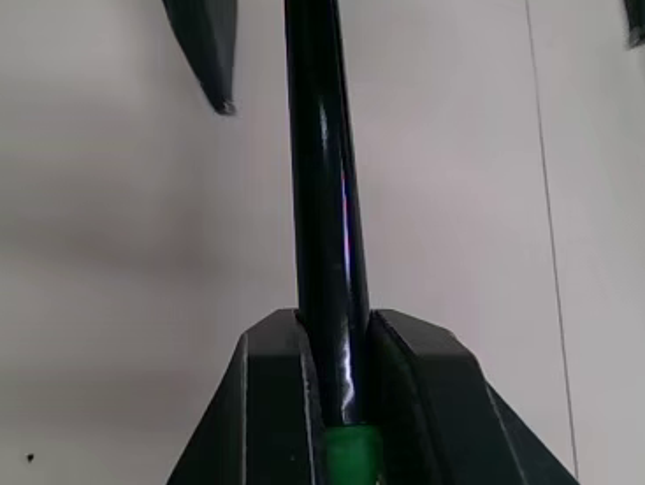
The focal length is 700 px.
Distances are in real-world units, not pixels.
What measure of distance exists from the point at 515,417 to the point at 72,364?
4.77 inches

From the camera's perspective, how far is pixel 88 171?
18.0 centimetres

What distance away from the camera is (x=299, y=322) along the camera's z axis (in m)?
0.097

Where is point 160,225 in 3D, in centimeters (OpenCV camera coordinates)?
(-4.5, -0.5, 19.0)

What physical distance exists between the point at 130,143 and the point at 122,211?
0.021 metres

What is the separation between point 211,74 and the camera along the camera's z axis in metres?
0.140

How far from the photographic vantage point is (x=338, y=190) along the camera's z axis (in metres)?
0.104

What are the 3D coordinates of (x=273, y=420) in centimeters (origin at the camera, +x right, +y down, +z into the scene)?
(-0.5, 1.8, 6.7)

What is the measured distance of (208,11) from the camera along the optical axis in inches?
5.35

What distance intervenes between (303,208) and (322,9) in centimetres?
3.6

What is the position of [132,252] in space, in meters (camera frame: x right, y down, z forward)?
(-0.051, 0.002, 0.182)

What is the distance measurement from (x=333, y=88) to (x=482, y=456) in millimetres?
65

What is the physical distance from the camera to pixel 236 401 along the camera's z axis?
0.070 meters

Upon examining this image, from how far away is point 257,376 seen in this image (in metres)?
0.074

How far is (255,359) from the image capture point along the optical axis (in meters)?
0.077

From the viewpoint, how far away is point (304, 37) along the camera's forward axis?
4.52 inches
